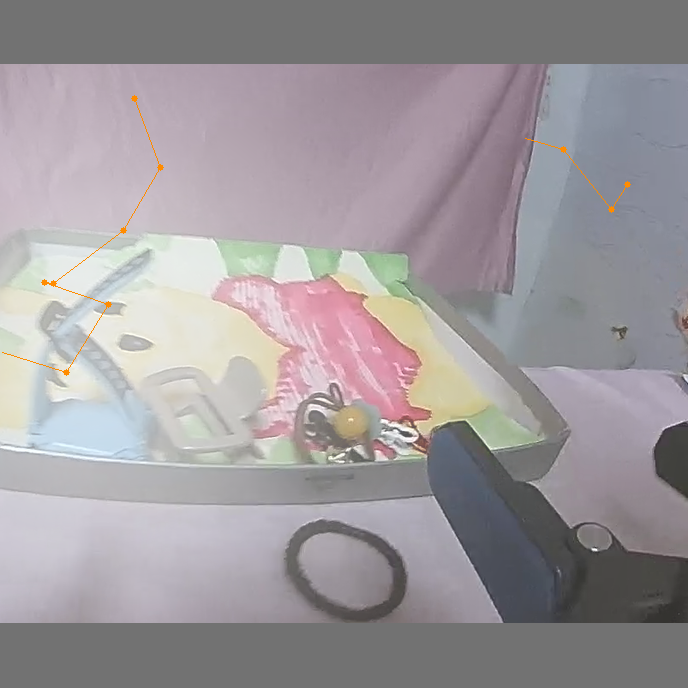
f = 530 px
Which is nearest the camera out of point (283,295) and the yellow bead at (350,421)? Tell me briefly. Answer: The yellow bead at (350,421), by the look of it.
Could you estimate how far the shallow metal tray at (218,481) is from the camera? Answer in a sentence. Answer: The depth is 21 cm.
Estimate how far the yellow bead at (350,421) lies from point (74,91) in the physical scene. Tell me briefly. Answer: About 85 cm.
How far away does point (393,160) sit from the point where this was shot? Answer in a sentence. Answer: The camera is 107 cm from point (393,160).
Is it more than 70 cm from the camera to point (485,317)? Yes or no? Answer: Yes.
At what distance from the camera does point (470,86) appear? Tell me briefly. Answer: Estimated at 105 cm.
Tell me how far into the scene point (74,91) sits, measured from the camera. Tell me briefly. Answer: Somewhere near 78 cm.
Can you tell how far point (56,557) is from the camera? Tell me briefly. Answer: 17 cm, roughly.
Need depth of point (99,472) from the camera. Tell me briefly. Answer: About 19 cm from the camera.
